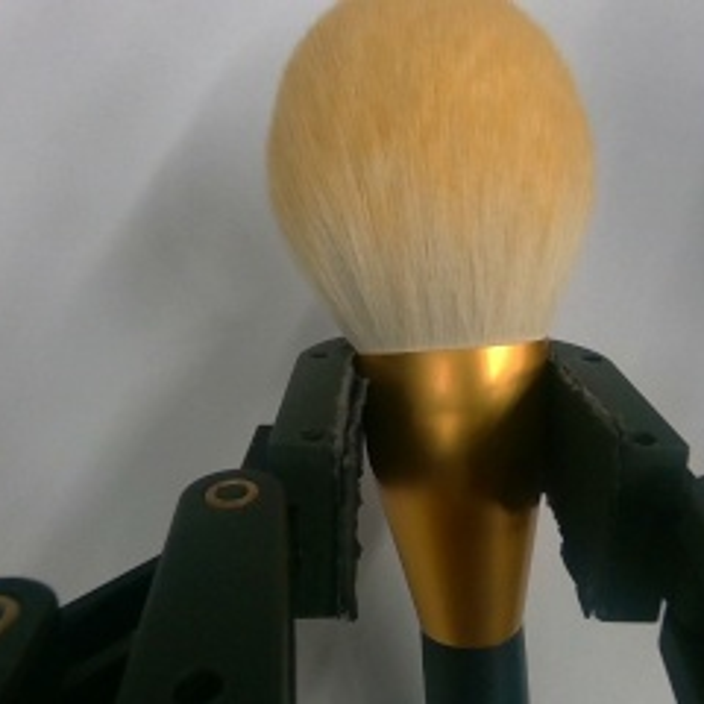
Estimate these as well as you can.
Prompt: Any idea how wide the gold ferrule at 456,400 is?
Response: 20 mm

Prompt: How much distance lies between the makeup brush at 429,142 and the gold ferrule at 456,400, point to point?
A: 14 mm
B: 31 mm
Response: B

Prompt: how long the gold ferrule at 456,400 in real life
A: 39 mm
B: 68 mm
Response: A

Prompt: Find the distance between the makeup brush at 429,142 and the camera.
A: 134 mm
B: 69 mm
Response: B

